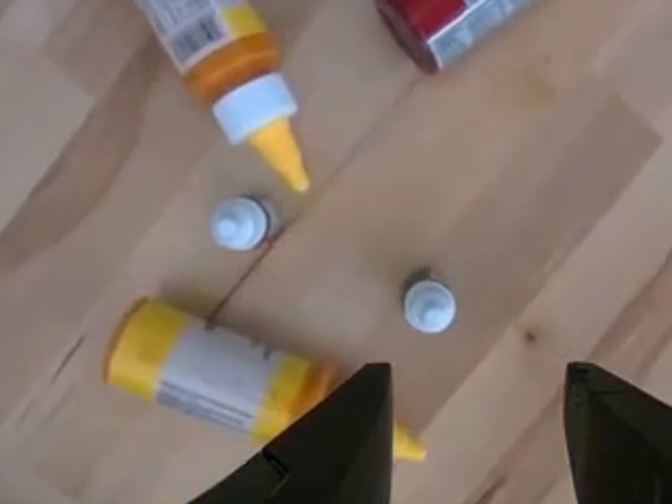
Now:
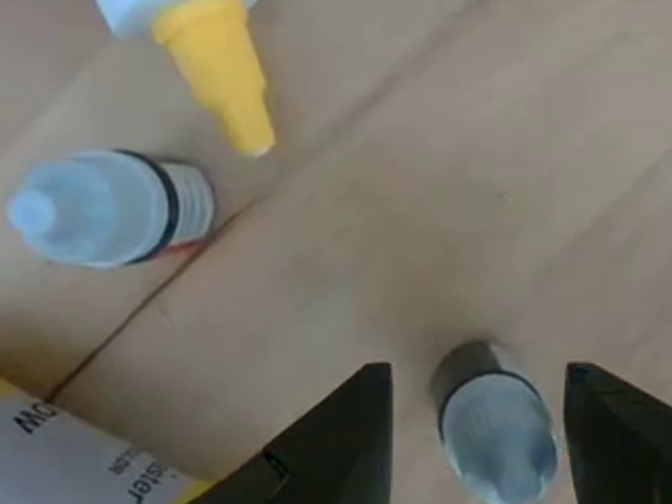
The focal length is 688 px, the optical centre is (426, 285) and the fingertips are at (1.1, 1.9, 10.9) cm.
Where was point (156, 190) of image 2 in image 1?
[264, 214]
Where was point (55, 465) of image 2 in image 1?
[225, 347]
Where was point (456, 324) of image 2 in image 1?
[408, 262]
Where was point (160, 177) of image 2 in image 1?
[261, 207]
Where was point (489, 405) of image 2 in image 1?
[424, 292]
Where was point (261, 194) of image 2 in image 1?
[299, 210]
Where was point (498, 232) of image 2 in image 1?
[424, 214]
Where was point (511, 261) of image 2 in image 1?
[432, 228]
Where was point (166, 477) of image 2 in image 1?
[274, 351]
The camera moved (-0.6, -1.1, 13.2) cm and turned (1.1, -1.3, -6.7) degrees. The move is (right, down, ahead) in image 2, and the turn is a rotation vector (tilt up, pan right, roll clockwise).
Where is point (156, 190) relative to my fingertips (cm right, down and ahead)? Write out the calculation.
In image 1: (264, 214)
Lens distortion: small
Without the rotation = (264, 214) rotated by (-1.1, 1.3, 6.7) degrees = (289, 210)
Parallax in x = 289 - 156 = 133 px
Pixels from centre = 289 - 426 = -137 px
Depth = (focal length × move right - pixels from centre × move ahead) / parallax = (688 × (-0.6) - (-137) × 13.2) / 133 = (-412.8 - (-1808.4)) / 133 = 1395.6 / 133 = 10.5 cm
Right of the camera = (x - centre x) × depth / focal length = (156 - 426) × 10.5 / 688 = -4.1 cm
Down from the camera = (y - centre y) × depth / focal length = (190 - 285) × 10.5 / 688 = -1.4 cm
From the fingertips = (right, down, depth) - fingertips = (-4.1, -1.4, 10.5) - (1.1, 1.9, 10.9) = (-5.2, -3.3, -0.4) cm
Between the fingers? no
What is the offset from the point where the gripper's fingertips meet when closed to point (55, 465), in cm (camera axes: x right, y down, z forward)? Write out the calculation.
In image 1: (225, 347)
Lens distortion: small
Without the rotation = (225, 347) rotated by (-1.1, 1.3, 6.7) degrees = (235, 337)
Parallax in x = 235 - 55 = 180 px
Pixels from centre = 235 - 426 = -191 px
Depth = (focal length × move right - pixels from centre × move ahead) / parallax = (688 × (-0.6) - (-191) × 13.2) / 180 = (-412.8 - (-2521.2)) / 180 = 2108.4 / 180 = 11.7 cm
Right of the camera = (x - centre x) × depth / focal length = (55 - 426) × 11.7 / 688 = -6.3 cm
Down from the camera = (y - centre y) × depth / focal length = (465 - 285) × 11.7 / 688 = 3.1 cm
From the fingertips = (right, down, depth) - fingertips = (-6.3, 3.1, 11.7) - (1.1, 1.9, 10.9) = (-7.4, 1.2, 0.8) cm
Between the fingers? no
